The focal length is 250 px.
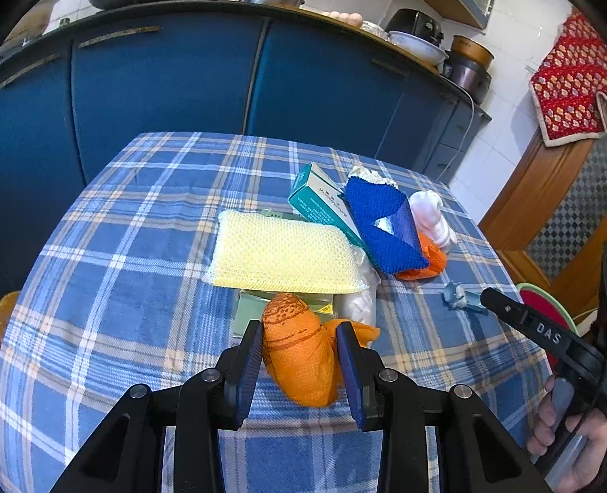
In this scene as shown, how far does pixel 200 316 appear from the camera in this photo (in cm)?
14.7

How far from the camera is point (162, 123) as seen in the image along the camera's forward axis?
40.1cm

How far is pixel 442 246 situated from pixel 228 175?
248 mm

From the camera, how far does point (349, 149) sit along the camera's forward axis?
0.727 m

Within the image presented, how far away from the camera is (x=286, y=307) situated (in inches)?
4.63

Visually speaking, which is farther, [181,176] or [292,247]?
[181,176]

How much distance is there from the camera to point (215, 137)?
1.108ft

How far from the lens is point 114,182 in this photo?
22.1 centimetres

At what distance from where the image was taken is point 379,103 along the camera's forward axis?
0.634 meters

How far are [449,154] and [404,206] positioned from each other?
1190 millimetres

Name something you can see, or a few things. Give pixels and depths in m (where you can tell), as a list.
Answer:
- plaid tablecloth (118,269): 0.152 m
- crumpled orange bag (299,358): 0.099 m
- blue mesh pouch (385,225)
- teal box (324,207): 0.167 m

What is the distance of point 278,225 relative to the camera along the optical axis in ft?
0.491

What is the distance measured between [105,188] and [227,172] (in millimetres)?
150

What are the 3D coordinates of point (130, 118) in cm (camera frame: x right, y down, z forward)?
(-33.3, -25.6, 35.2)

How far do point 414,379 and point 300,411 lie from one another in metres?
0.085

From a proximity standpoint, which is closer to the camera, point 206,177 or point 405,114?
point 206,177

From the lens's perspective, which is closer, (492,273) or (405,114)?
(492,273)

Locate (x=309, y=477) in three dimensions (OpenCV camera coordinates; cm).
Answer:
(0.3, 12.2, 9.0)
